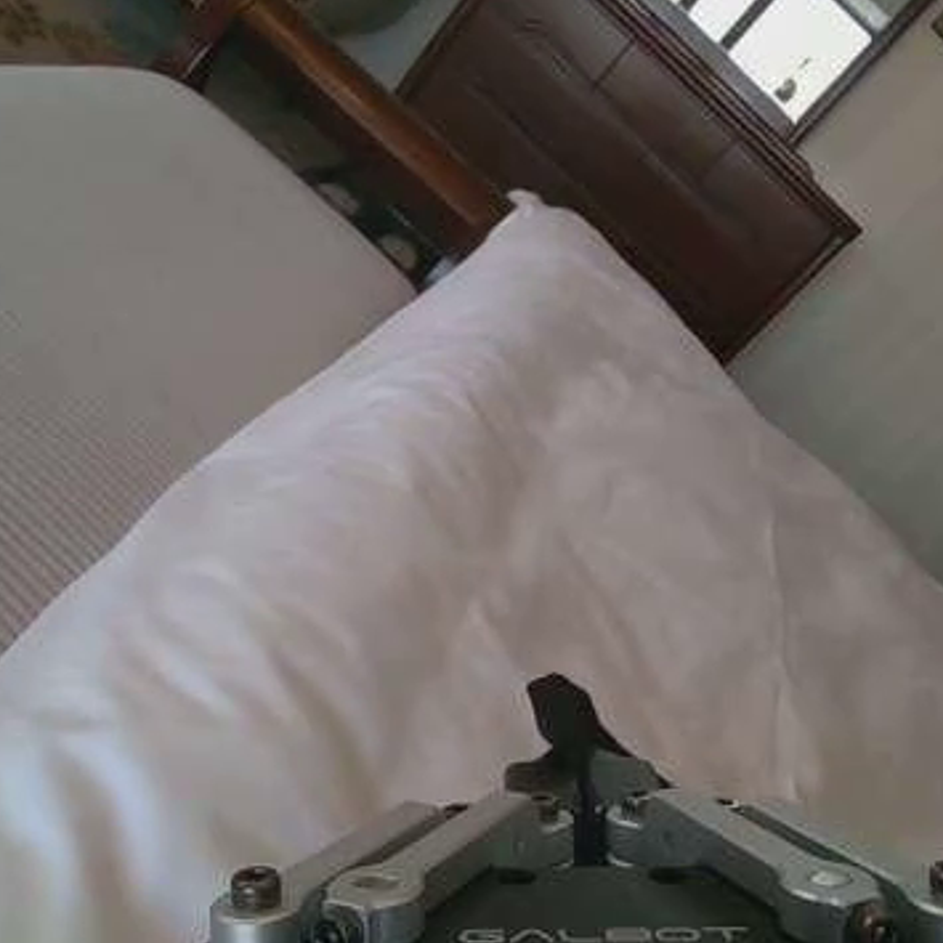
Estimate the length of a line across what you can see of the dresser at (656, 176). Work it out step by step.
Physical size ≈ 112.3 cm
Edge pixels: (466, 0), (787, 298)
Apparent size = √((787 − 466)² + (298 − 0)²) = 438 px
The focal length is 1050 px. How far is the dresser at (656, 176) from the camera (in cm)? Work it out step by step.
Distance = focal length × physical size / apparent size = 1050 × 112.3 / 438 = 269.2 cm
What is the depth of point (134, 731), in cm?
32.7
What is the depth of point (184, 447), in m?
0.745
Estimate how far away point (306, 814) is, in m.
0.333
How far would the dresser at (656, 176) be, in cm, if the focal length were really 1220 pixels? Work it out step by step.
Distance = focal length × physical size / apparent size = 1220 × 112.3 / 438 = 312.8 cm
